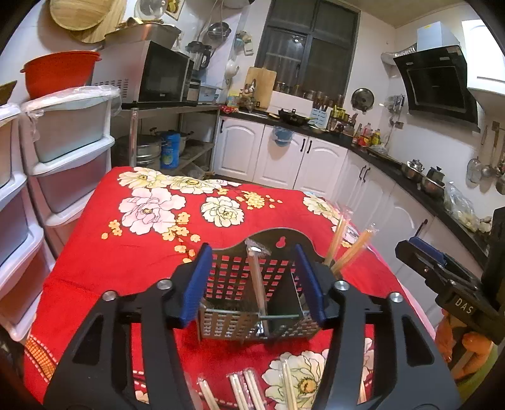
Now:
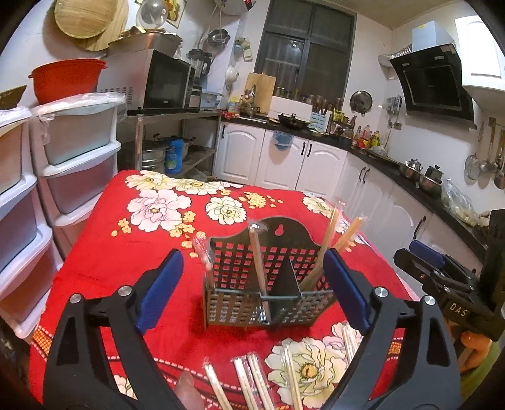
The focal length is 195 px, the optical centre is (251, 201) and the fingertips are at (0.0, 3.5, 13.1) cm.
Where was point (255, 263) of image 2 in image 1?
[252, 278]
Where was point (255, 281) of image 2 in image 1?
[252, 294]
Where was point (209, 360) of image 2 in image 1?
[203, 376]
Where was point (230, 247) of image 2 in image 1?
[226, 259]
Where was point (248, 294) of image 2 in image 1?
[246, 314]
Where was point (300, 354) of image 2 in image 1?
[298, 368]
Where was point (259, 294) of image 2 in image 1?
[257, 314]
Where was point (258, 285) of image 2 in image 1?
[256, 299]
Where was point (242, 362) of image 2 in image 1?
[238, 378]
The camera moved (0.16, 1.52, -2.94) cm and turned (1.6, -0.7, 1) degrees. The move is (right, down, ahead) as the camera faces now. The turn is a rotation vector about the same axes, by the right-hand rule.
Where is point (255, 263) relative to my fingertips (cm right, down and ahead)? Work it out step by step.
In image 1: (252, 278)
Lens distortion: too large to triangulate
Depth by eye ~ 18.0 cm
Right of the camera ~ 0.3 cm
Down from the camera ~ 5.9 cm
From the fingertips = (right, down, depth) - fingertips = (0.3, 5.9, 18.0) - (0.0, 3.5, 13.1) = (0.3, 2.4, 4.9) cm
Would the fingertips close on that exact spot? no
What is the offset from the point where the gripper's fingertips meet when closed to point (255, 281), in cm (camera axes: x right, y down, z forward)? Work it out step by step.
In image 1: (252, 294)
Lens distortion: too large to triangulate
Depth by eye ~ 22.0 cm
Right of the camera ~ 0.4 cm
Down from the camera ~ 9.6 cm
From the fingertips = (right, down, depth) - fingertips = (0.4, 9.6, 22.0) - (0.0, 3.5, 13.1) = (0.4, 6.1, 8.9) cm
Would the fingertips close on that exact spot? no
